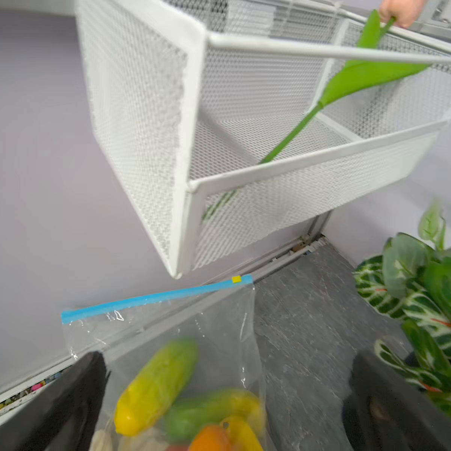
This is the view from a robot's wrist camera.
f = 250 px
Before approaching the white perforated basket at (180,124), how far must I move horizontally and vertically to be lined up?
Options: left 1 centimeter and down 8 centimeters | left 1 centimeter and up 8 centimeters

left 1 centimeter and up 8 centimeters

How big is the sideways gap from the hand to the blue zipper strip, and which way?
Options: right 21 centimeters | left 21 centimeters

left 21 centimeters

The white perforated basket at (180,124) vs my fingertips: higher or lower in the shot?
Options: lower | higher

higher

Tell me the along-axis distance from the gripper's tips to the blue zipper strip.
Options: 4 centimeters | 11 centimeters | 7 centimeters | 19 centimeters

19 centimeters

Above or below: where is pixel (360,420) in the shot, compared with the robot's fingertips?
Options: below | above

below

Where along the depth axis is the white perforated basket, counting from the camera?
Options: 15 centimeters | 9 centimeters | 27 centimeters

9 centimeters

